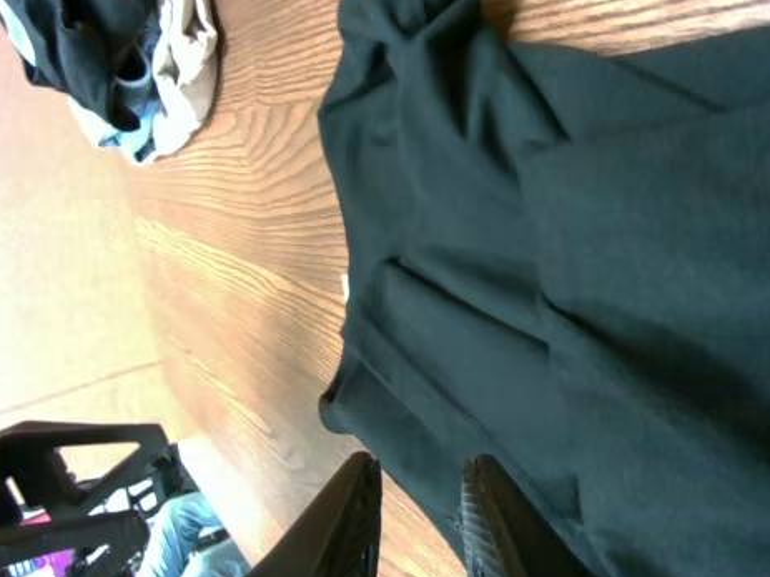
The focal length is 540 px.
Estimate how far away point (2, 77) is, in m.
0.702
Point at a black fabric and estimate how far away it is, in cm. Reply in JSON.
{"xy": [651, 226], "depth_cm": 16.0}
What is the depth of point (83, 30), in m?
0.379
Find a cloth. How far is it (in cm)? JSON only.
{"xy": [185, 52], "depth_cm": 40.3}
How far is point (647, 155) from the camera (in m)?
0.160
